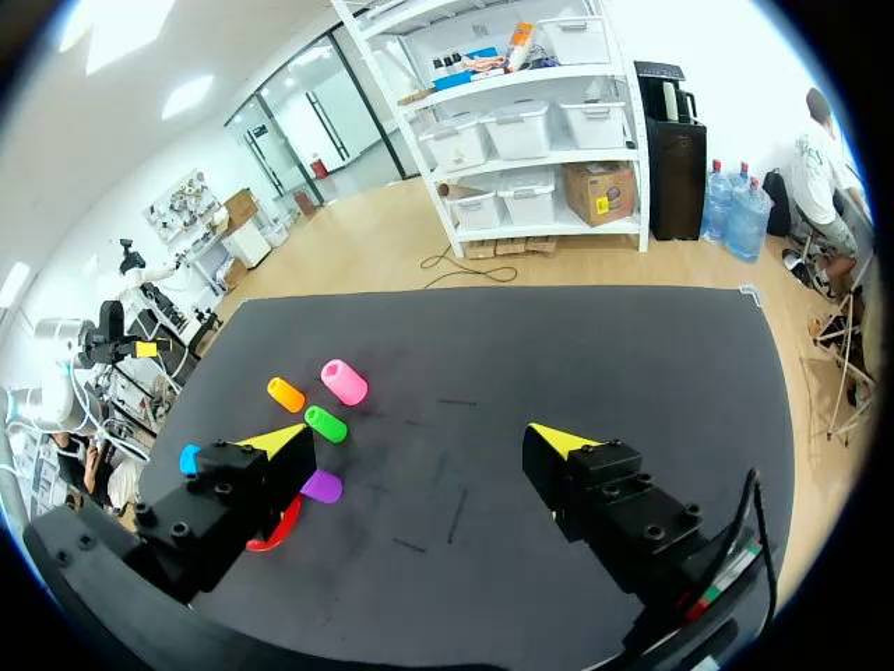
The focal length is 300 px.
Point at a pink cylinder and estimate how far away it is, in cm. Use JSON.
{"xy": [337, 373], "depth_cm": 33.8}
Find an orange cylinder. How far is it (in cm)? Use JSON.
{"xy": [281, 390], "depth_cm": 37.1}
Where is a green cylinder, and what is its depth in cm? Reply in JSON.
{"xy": [327, 425], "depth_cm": 31.6}
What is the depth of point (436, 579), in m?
0.191
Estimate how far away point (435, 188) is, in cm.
142.6
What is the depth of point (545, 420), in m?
0.261
